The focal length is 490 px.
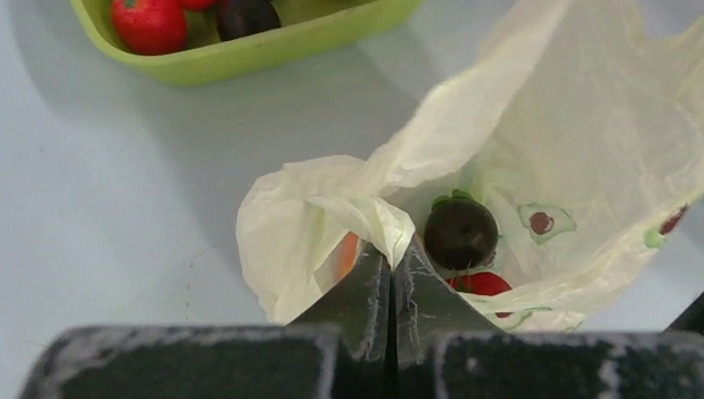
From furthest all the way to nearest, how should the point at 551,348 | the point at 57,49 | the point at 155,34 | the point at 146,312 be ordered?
the point at 57,49, the point at 155,34, the point at 146,312, the point at 551,348

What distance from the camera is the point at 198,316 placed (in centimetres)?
43.7

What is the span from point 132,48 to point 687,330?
60.2 cm

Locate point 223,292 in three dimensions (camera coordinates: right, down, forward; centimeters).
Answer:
(-11.1, 8.1, 44.5)

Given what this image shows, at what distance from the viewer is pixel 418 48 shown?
0.54 meters

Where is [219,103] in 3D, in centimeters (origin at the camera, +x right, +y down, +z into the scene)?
(-13.2, -9.7, 50.4)

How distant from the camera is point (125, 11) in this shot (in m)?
0.46

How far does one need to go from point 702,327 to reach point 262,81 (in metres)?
0.51

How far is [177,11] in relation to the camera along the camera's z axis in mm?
484

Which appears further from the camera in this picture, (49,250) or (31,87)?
(31,87)

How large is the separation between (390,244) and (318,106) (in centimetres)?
39.7

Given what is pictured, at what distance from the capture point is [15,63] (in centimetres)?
51.0

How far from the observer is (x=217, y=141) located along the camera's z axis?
0.49 meters

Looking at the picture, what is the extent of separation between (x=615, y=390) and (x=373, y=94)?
19.65 inches

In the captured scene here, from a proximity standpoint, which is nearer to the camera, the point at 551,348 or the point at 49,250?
the point at 551,348

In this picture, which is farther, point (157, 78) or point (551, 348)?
point (157, 78)

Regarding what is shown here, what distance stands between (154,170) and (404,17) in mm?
299

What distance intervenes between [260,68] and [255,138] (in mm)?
75

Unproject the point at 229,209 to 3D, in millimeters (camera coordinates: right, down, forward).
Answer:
(-112, 9, 469)

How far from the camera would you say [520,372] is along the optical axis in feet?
0.10

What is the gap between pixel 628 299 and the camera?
45.5 cm

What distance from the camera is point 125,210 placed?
46.6 cm

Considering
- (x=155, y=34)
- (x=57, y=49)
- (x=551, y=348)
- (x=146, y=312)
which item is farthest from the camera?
(x=57, y=49)
